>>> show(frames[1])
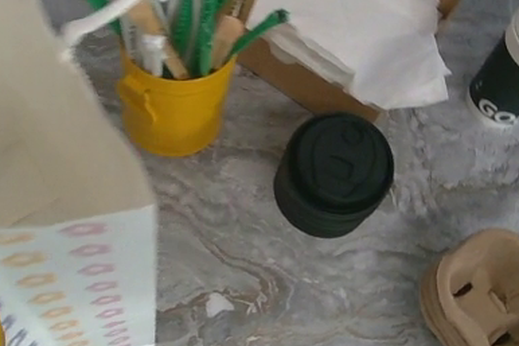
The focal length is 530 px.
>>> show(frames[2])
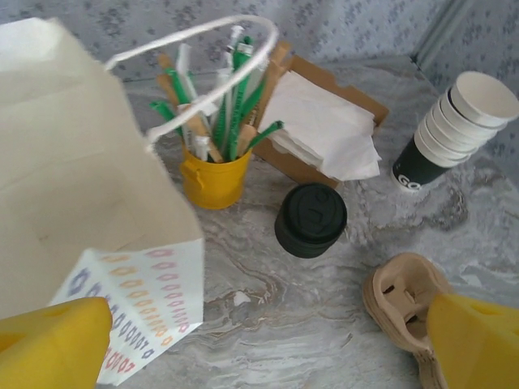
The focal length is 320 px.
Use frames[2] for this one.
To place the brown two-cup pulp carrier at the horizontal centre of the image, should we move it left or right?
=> left
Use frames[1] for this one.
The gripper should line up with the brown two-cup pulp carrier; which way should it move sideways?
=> right
